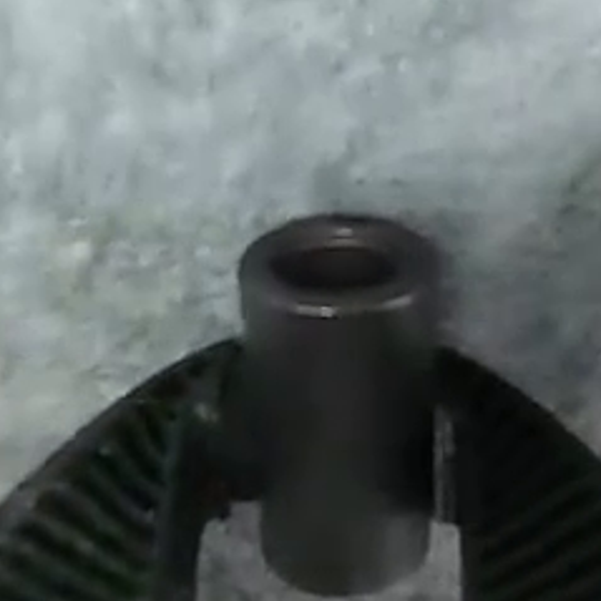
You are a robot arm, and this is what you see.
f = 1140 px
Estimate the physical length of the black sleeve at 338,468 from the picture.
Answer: 4.2 centimetres
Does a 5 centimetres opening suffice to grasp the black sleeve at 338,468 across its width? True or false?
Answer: True
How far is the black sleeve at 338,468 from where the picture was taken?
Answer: 11.2 centimetres
